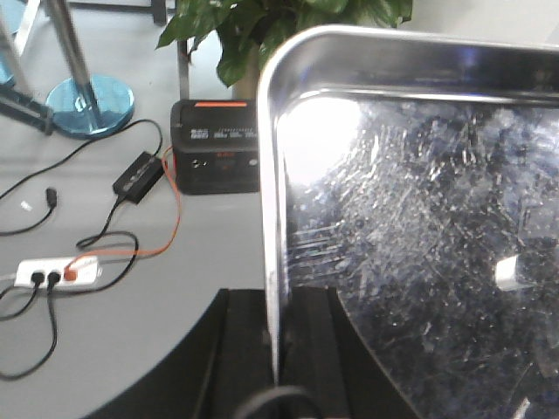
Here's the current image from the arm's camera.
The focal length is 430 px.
From where the camera sits, does the spot at (471, 42) lie nearer than the spot at (129, 317)?
Answer:
yes
camera to the spot at (111, 154) distance pls
Answer:
1494 mm
Q: distance between the spot at (44, 160) and the spot at (111, 154)?
Answer:
208 mm
Which one is deeper in the image, the spot at (506, 346) or the spot at (325, 303)?
Answer:
the spot at (506, 346)
In this picture, how far from the camera is the spot at (473, 58)?
Answer:
184 mm
Distance from the spot at (471, 42) to the spot at (473, 58)?
Answer:
8 mm
